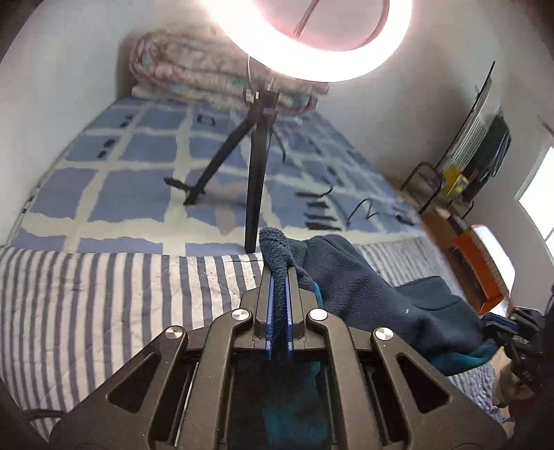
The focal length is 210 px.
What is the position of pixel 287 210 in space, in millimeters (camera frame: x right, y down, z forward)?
(17, -17, 372)

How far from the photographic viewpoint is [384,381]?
4.5 cm

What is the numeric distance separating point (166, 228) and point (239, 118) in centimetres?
48.1

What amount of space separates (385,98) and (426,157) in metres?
0.949

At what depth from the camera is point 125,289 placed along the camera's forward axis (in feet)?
0.540

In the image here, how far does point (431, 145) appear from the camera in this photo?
1.668 meters

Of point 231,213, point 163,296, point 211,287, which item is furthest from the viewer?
point 231,213

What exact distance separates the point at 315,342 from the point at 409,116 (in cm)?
195.7

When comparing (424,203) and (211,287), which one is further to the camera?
(424,203)

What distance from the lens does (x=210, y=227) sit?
0.910ft

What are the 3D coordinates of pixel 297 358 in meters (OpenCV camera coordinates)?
(0.007, 0.049, 0.064)

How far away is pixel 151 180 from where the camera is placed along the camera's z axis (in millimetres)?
293

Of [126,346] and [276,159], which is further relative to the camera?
[276,159]

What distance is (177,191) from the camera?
0.982ft

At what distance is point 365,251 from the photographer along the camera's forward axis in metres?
0.367

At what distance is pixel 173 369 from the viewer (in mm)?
46

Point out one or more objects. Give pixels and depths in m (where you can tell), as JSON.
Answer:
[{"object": "striped bed cover", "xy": [104, 294], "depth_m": 0.149}, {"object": "ring light", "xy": [312, 38]}, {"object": "dark blue fleece garment", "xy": [364, 287], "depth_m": 0.134}]

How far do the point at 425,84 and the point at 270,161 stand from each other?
5.594ft
